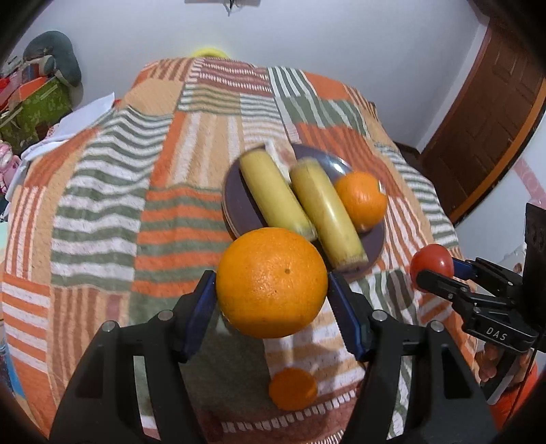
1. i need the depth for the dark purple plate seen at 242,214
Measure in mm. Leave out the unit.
196
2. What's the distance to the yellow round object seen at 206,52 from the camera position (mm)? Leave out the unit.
855
